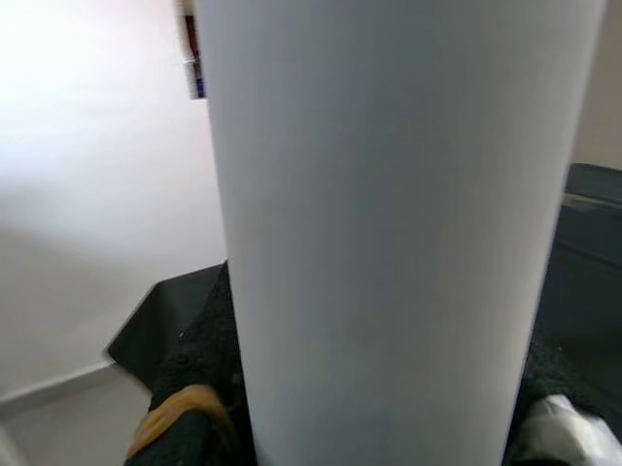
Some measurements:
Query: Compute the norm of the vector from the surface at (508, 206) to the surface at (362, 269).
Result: 0.8 in
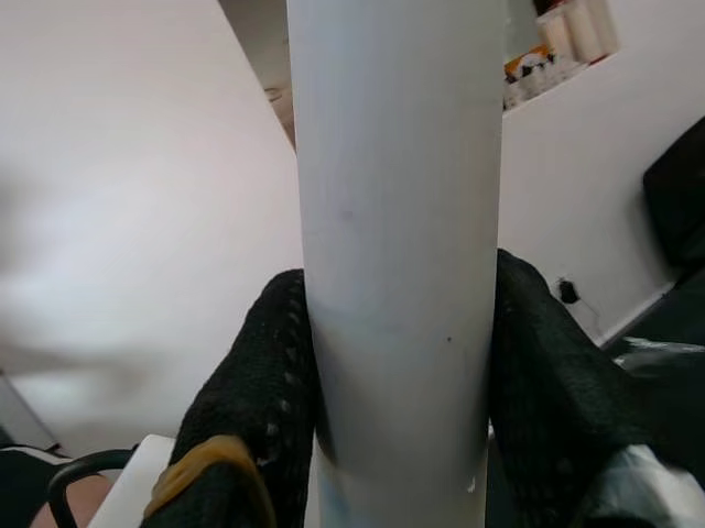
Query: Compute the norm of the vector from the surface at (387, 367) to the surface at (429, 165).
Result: 1.2 in
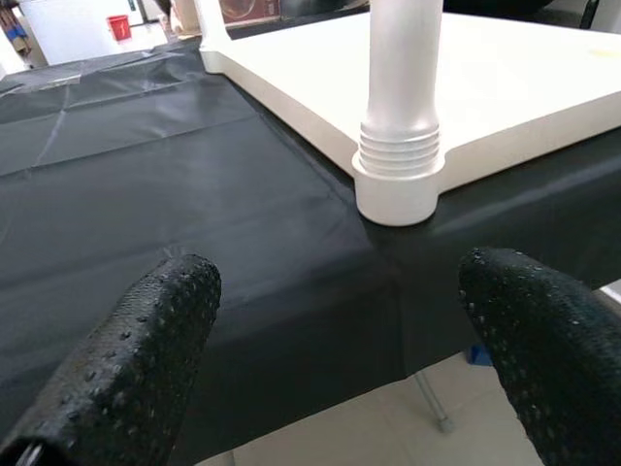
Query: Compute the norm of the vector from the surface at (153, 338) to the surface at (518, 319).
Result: 2.7 in
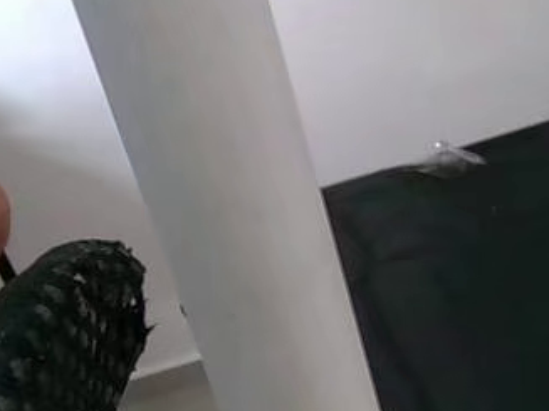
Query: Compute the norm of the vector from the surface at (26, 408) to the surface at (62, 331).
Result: 0.4 in
